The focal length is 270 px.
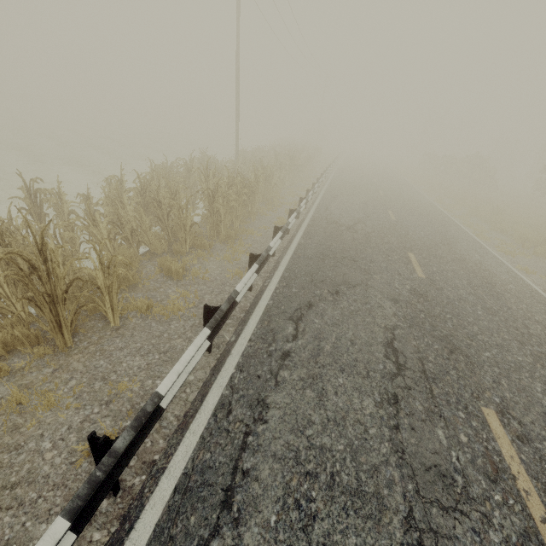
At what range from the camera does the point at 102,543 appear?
2326 millimetres

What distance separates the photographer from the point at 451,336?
518cm

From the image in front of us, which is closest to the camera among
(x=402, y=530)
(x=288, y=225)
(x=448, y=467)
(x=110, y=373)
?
(x=402, y=530)

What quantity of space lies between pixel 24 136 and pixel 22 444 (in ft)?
106

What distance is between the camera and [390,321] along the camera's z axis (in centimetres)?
537

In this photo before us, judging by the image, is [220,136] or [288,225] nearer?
[288,225]

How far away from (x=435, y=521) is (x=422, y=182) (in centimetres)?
3328

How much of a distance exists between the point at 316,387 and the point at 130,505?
7.80 ft

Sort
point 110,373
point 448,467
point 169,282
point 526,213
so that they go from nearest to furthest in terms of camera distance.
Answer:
point 448,467 → point 110,373 → point 169,282 → point 526,213

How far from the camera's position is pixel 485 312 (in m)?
6.18

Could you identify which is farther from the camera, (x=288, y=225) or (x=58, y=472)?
(x=288, y=225)

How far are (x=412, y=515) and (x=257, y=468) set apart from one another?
154cm

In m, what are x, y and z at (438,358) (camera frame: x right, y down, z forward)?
(2.79, 1.44, 4.59)

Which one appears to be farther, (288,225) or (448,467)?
(288,225)

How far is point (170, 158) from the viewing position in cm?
2328

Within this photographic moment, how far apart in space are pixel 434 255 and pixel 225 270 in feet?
22.7

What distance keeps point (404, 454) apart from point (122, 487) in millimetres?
3009

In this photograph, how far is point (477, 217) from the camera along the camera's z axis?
55.2 feet

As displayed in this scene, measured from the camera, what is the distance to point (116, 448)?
2.12 m

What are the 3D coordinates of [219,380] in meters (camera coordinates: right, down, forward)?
(-0.74, 1.48, 3.78)

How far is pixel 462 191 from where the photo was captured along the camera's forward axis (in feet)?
80.9
